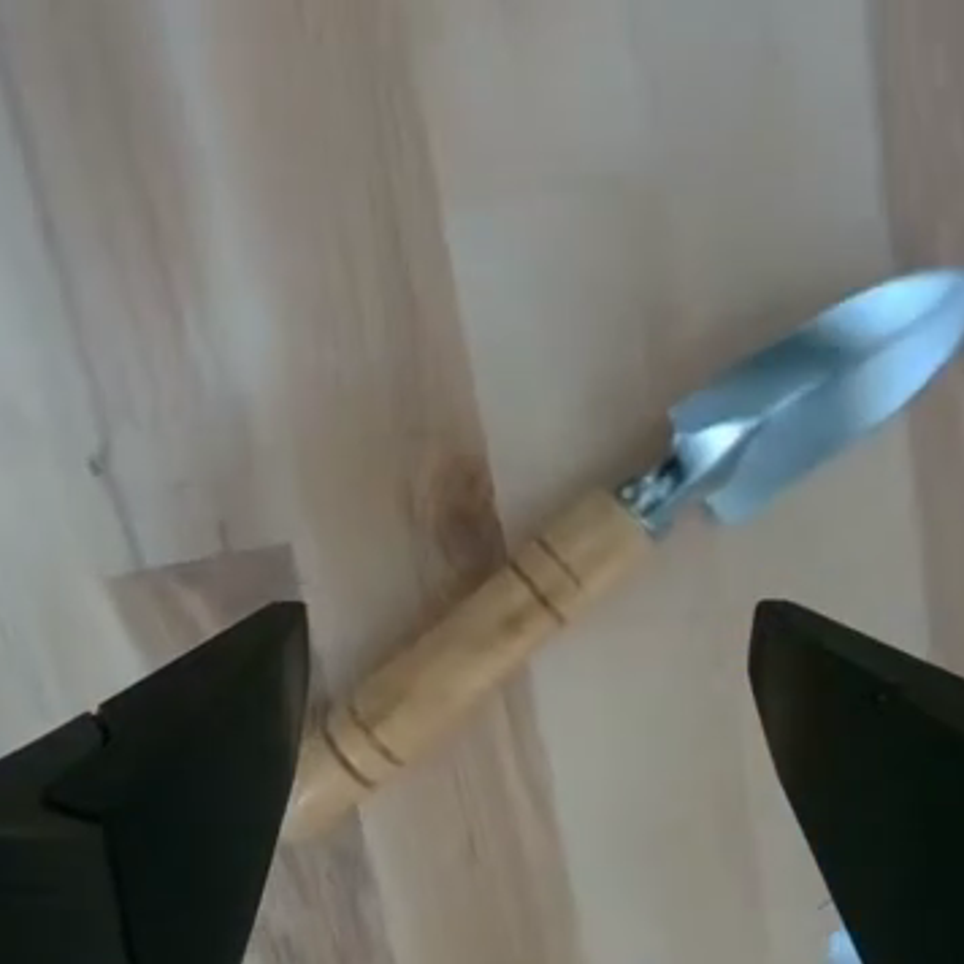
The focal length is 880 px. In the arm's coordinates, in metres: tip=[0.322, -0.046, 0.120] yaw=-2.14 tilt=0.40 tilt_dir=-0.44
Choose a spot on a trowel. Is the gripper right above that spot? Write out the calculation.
Trowel: at (575, 559)
Going straight down, the gripper lands at: (524, 602)
Gap right in the picture ≈ 0.011 m
Gap up in the picture ≈ 0.009 m
Picture right, in the arm's axes = (cos(yaw), sin(yaw)) = (cos(-2.14), sin(-2.14)) = (-0.539, -0.842)
Picture up, in the arm's axes = (-sin(yaw), cos(yaw)) = (0.842, -0.539)
Move = gap right × picture right + gap up × picture up = 0.011 × (-0.539, -0.842) + 0.009 × (0.842, -0.539) = (0.002, -0.014) m
Target = tip + move = (0.322, -0.046) + (0.002, -0.014) = (0.324, -0.060) m
Distance to move = √(0.002² + (-0.014)²) = 0.014 m
Lined up (within 0.02 m)? 0.014 < 0.02, so yes
